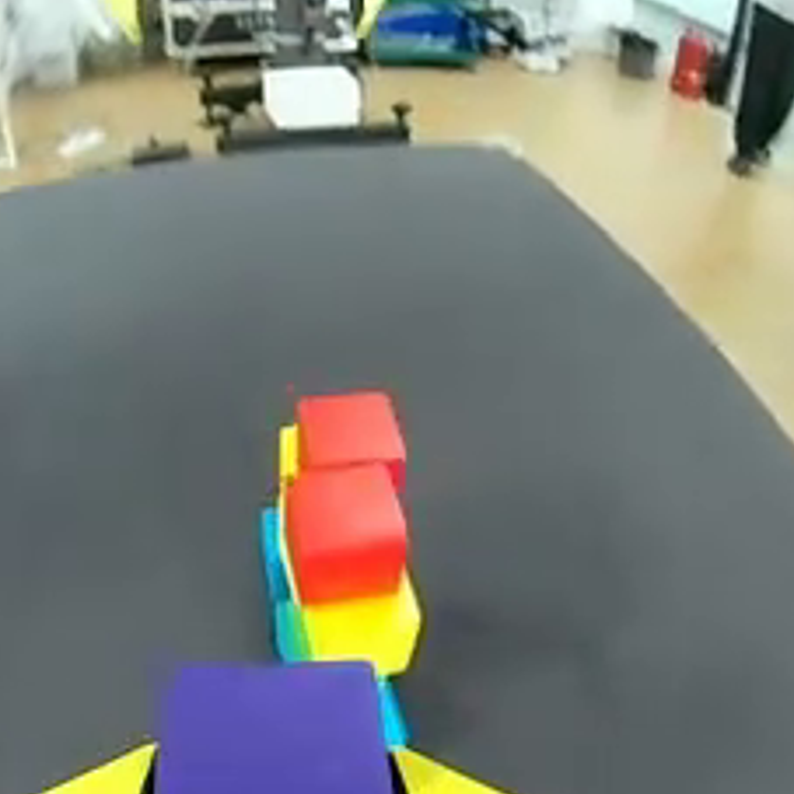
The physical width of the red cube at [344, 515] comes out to 3.3 centimeters.
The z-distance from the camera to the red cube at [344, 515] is 20.9 centimeters.
